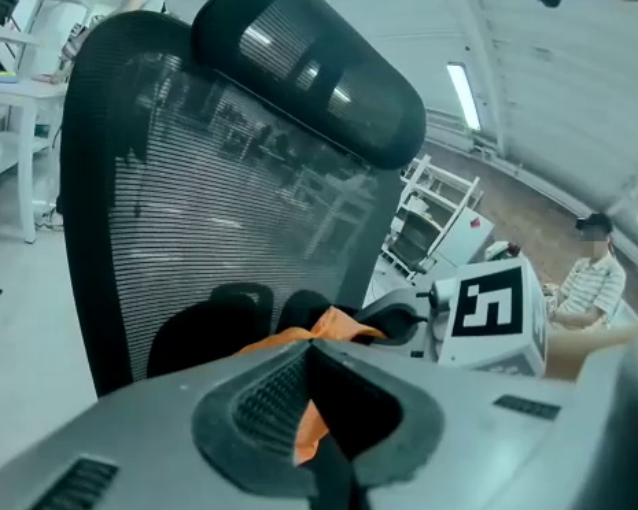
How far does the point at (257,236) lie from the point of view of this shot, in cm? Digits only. 28.7
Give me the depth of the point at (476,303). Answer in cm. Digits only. 14.7
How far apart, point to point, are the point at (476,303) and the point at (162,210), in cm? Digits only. 31.7
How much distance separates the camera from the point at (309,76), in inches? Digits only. 7.7
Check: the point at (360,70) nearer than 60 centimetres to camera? yes
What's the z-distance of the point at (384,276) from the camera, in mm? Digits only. 2979
